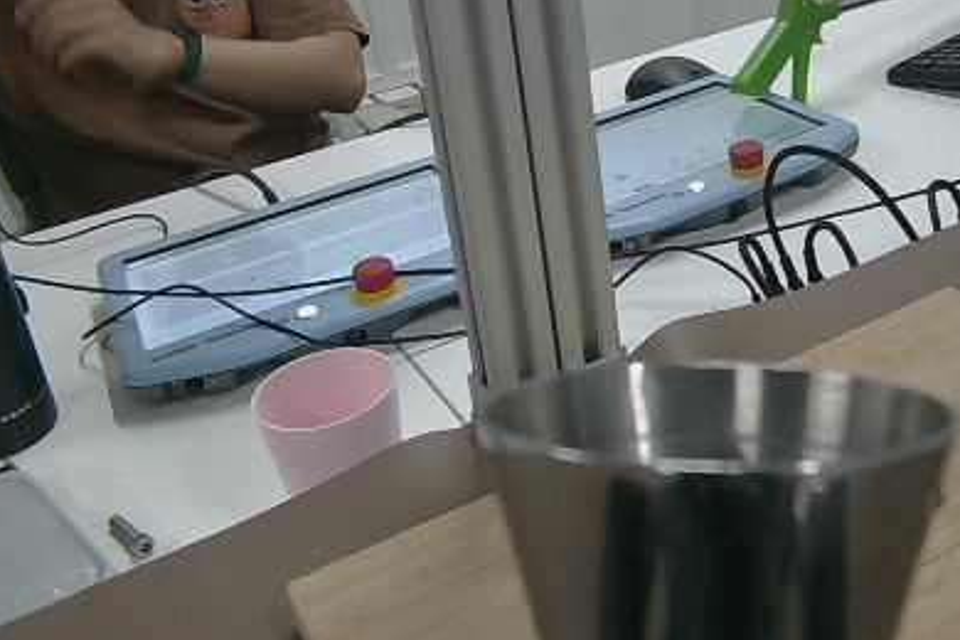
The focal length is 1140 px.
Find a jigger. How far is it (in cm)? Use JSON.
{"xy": [717, 523], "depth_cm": 14.3}
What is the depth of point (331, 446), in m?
0.57
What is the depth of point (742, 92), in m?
1.06
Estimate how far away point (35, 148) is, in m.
1.36
